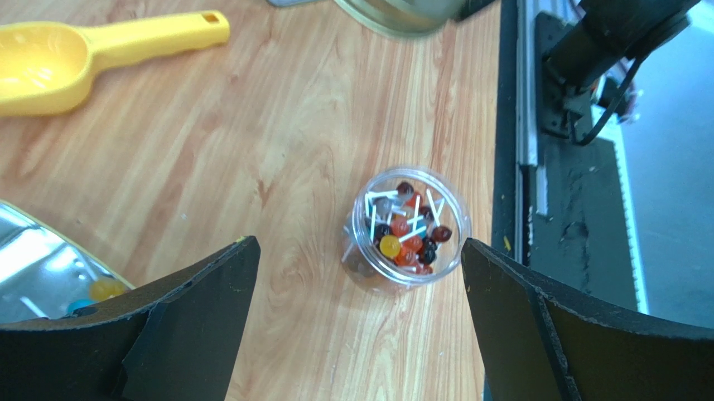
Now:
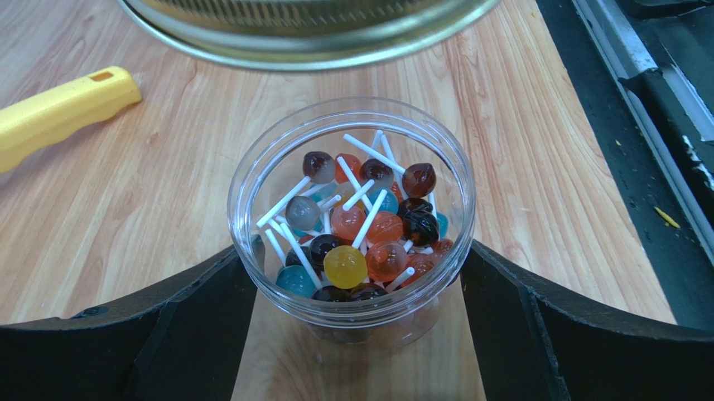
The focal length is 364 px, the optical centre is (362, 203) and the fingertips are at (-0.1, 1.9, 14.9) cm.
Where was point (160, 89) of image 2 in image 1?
[240, 38]
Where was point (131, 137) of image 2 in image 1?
[216, 70]
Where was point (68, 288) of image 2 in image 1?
[168, 166]
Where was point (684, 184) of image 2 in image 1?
[520, 230]
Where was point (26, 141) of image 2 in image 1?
[153, 50]
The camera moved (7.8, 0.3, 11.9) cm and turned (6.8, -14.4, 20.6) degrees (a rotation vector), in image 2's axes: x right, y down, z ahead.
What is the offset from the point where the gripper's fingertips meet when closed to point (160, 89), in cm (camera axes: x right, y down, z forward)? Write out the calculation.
In image 1: (240, 38)
Lens distortion: small
With the camera's turn undone = (240, 38) rotated by (-6.8, 14.4, -20.6) degrees = (299, 128)
Disparity in x = 299 - 160 = 139 px
Pixels from centre = 299 - 362 = -63 px
Depth = (focal length * move right - pixels from centre * move ahead) / disparity = (364 * 7.8 - (-63) * 11.9) / 139 = (2839.2 - (-749.7)) / 139 = 3588.9 / 139 = 25.8 cm
Right of the camera: about -14.5 cm
Down from the camera: about -8.2 cm
Offset = (right, down, depth) - fingertips = (-14.5, -8.2, 25.8) - (-0.1, 1.9, 14.9) = (-14.4, -10.1, 10.9) cm
Between the fingers? no
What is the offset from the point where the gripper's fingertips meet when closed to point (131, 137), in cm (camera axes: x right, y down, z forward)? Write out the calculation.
In image 1: (216, 70)
Lens distortion: small
With the camera's turn undone = (216, 70) rotated by (-6.8, 14.4, -20.6) degrees = (289, 162)
Disparity in x = 289 - 131 = 158 px
Pixels from centre = 289 - 362 = -73 px
Depth = (focal length * move right - pixels from centre * move ahead) / disparity = (364 * 7.8 - (-73) * 11.9) / 158 = (2839.2 - (-868.7)) / 158 = 3707.9 / 158 = 23.5 cm
Right of the camera: about -15.1 cm
Down from the camera: about -4.4 cm
Offset = (right, down, depth) - fingertips = (-15.1, -4.4, 23.5) - (-0.1, 1.9, 14.9) = (-15.0, -6.3, 8.6) cm
Between the fingers? no
